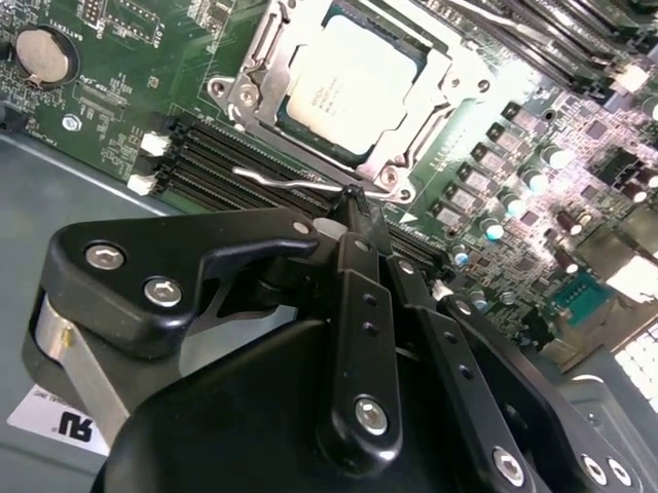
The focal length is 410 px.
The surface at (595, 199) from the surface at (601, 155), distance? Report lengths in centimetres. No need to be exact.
2cm
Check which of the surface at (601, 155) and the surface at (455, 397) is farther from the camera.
The surface at (601, 155)
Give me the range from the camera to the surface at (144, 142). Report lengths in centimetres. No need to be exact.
17cm
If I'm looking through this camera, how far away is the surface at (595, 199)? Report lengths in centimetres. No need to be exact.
19cm
